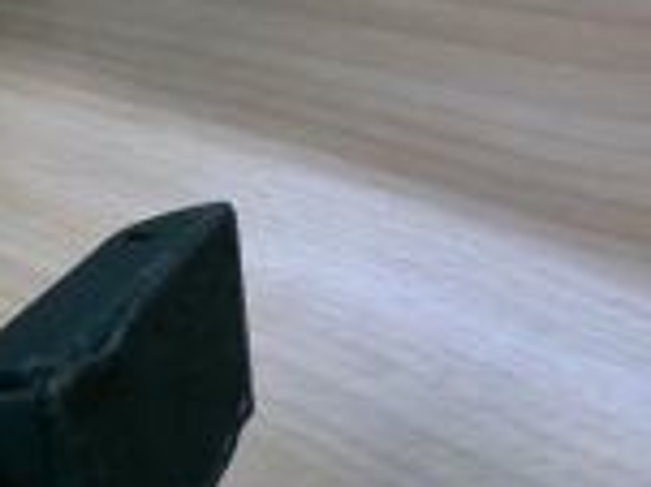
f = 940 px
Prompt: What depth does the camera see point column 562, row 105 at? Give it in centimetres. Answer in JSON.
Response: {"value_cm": 14}

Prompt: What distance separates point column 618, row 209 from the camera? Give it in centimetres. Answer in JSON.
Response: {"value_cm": 13}

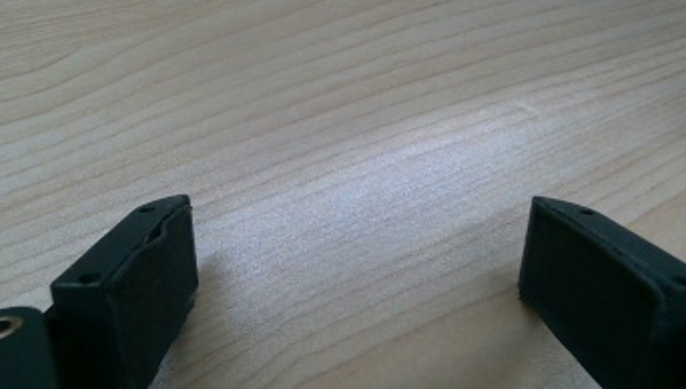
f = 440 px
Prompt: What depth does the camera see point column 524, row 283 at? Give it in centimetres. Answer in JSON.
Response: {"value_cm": 10}

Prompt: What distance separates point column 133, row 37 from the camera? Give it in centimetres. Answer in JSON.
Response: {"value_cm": 14}

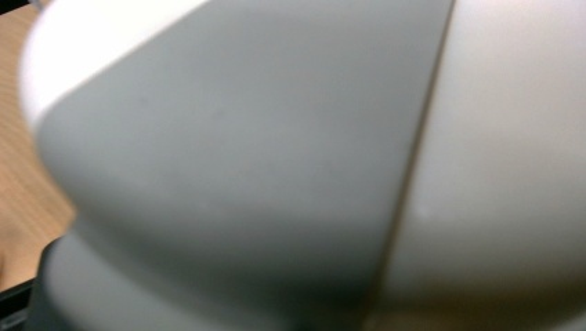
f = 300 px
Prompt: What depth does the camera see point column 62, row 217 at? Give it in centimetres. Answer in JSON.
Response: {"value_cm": 19}

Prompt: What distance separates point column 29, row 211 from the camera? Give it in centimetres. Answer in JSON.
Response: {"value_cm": 20}

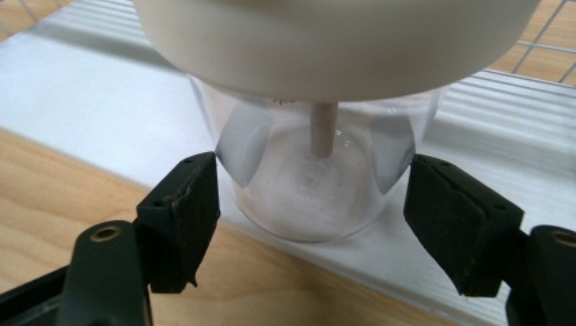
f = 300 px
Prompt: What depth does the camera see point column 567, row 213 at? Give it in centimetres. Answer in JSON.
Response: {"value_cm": 13}

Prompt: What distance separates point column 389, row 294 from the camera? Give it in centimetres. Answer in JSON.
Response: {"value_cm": 12}

